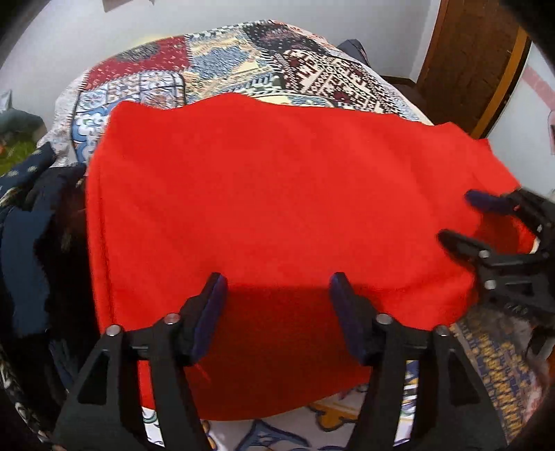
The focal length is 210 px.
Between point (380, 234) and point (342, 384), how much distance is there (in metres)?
0.099

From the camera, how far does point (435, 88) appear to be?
3.844 feet

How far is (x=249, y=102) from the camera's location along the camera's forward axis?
0.160 metres

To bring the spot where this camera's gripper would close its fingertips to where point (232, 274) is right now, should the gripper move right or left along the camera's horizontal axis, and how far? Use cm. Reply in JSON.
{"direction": "left", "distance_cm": 2.3}

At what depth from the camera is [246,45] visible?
34.0 cm

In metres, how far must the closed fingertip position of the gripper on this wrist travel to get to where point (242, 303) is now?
0.033

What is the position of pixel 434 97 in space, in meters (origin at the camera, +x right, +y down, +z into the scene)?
(1.364, -1.103, 1.233)

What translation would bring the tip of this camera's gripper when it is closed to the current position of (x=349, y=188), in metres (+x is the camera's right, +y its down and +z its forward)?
(0.049, -0.059, 0.009)

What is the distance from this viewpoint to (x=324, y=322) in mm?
105

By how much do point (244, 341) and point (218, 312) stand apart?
0.022 metres

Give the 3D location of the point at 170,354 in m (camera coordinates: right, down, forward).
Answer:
(-0.035, 0.042, 0.053)

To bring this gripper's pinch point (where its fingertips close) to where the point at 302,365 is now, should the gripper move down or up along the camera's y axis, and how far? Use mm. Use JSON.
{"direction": "down", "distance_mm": 42}

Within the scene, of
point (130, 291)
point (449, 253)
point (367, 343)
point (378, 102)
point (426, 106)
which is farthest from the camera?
point (426, 106)

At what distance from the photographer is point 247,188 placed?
0.126 m

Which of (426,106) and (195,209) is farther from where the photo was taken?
(426,106)

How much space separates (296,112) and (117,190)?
149 mm

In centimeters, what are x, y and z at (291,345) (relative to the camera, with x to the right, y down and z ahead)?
(0.7, 6.4, 10.0)

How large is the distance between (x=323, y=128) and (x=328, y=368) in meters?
0.169

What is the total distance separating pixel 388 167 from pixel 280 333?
148mm

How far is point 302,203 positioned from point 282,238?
0.026 meters

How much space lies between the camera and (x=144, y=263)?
0.099 meters

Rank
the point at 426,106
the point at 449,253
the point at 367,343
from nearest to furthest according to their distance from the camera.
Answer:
the point at 367,343 → the point at 449,253 → the point at 426,106

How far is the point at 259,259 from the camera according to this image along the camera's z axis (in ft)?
0.369

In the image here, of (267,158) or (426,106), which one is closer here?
(267,158)

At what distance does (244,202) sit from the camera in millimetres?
123

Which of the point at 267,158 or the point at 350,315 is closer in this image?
the point at 350,315

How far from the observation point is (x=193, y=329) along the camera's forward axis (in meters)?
0.068
